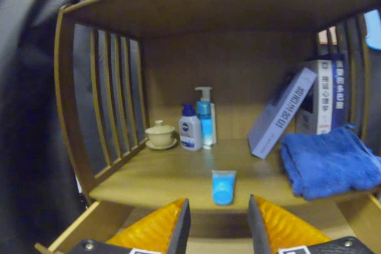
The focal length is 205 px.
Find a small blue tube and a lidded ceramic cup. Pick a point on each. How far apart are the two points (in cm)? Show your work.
Small blue tube: at (223, 186), depth ≈ 29.4 cm
Lidded ceramic cup: at (159, 134), depth ≈ 54.3 cm
Gap across the image ≈ 18.6 cm
Depth gap = 54.3 − 29.4 = 24.9 cm
Total distance = √(gap across the image² + depth gap²) = √(18.6² + 24.9²) = 31.1 cm
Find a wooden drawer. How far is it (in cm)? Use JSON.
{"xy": [372, 230], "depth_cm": 24.1}
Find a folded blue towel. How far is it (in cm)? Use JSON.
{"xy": [331, 162], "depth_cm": 29.6}
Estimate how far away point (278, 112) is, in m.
0.45
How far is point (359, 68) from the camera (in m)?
0.34
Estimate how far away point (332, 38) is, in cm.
44.8
